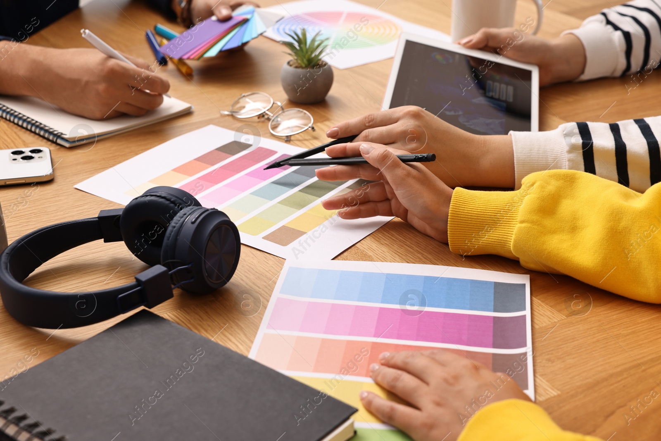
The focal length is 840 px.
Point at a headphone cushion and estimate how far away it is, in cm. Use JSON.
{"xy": [196, 247], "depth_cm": 67.0}
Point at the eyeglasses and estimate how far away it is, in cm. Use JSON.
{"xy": [275, 118], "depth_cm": 94.4}
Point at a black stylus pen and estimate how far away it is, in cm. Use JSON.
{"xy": [360, 160], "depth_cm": 80.2}
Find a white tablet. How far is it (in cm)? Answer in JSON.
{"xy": [464, 86], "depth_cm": 96.7}
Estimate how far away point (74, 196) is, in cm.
82.1
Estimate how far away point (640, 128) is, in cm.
83.2
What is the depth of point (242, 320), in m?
0.68
